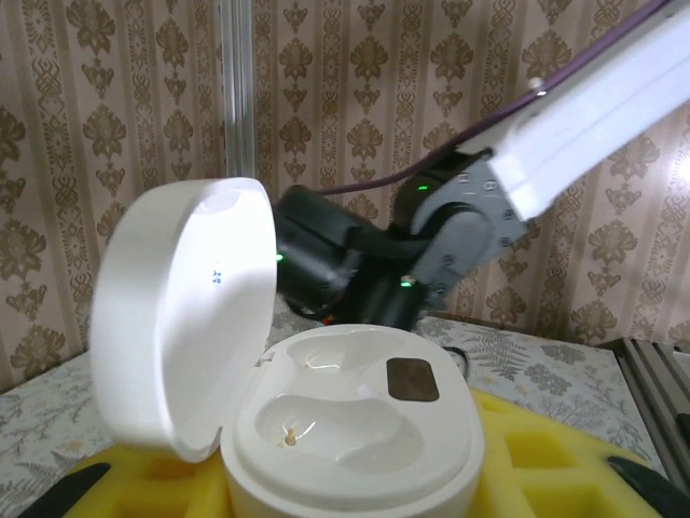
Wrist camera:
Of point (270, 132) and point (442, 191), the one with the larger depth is point (270, 132).
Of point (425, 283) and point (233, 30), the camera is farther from point (233, 30).
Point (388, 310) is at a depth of 27.0 cm.
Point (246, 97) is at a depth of 80.9 cm.
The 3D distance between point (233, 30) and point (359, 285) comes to 69.4 cm.
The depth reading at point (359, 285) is 27.9 cm.
